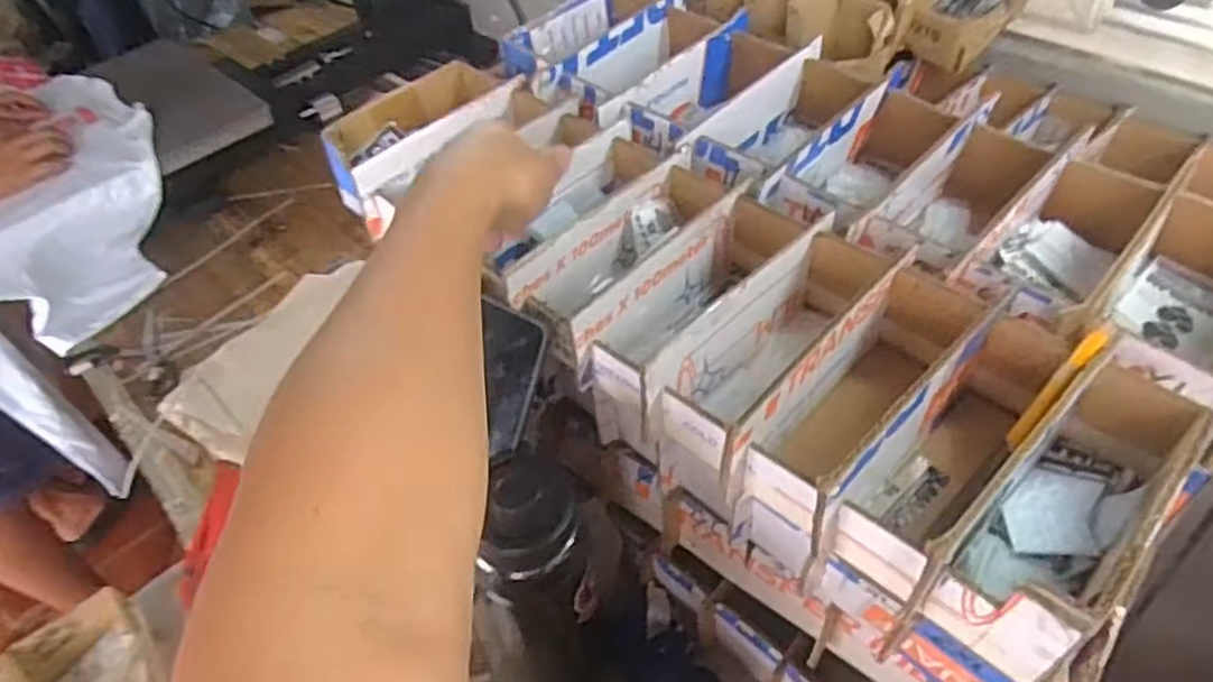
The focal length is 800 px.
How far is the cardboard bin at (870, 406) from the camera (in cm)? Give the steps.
Opposite edges: (1010, 296), (774, 559)
Real size ≈ 20.8 cm
Size in pixels = √((1010 − 774)² + (559 − 296)²) = 353 px
Depth = focal length × real size ÷ size in pixels = 800 × 20.8 ÷ 353 = 47.1 cm
